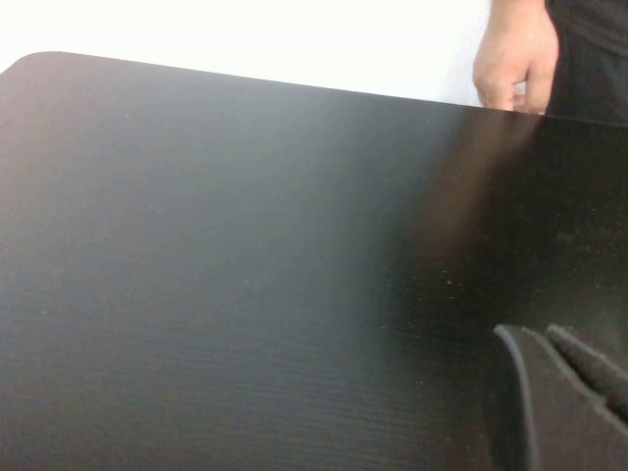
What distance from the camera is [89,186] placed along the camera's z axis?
43.7 centimetres

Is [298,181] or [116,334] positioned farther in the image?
[298,181]

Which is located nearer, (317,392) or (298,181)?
(317,392)

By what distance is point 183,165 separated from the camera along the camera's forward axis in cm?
46.6

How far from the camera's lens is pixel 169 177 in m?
0.453

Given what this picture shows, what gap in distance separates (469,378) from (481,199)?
17.4 centimetres

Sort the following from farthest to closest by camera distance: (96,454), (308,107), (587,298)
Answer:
(308,107)
(587,298)
(96,454)

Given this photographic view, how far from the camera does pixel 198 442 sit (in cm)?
28.8

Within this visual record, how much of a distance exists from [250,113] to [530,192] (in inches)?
9.73

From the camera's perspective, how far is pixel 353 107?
557 millimetres

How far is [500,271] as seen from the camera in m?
0.396

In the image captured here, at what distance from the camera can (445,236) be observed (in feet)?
1.376

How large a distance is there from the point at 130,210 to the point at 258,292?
122mm

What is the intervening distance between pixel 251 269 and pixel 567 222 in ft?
0.776

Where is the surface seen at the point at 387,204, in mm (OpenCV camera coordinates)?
(57, -33, 445)

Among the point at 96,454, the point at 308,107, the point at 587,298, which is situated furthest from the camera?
the point at 308,107

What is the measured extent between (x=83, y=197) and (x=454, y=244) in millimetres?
264

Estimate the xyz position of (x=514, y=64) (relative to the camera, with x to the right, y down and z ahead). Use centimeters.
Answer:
(19.5, -17.7, 57.4)

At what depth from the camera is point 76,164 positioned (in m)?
0.458

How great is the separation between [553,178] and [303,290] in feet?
0.807

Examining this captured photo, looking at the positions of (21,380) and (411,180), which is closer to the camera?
(21,380)

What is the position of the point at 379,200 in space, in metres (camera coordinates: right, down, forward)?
(0.052, -0.036, 0.448)

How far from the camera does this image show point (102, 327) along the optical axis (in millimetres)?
339
